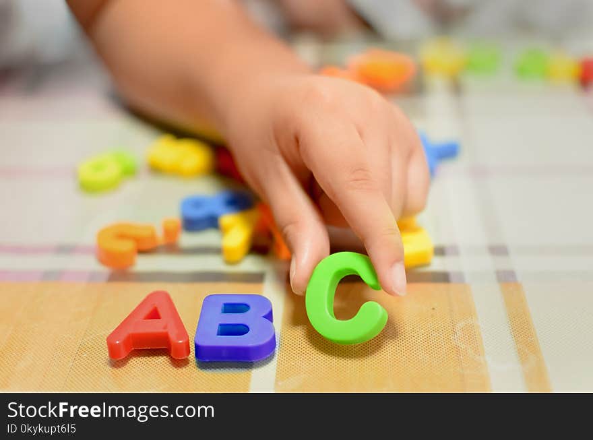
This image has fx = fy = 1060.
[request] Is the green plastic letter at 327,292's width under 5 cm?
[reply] Yes.
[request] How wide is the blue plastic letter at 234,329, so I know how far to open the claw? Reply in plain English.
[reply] Looks like 3 cm.
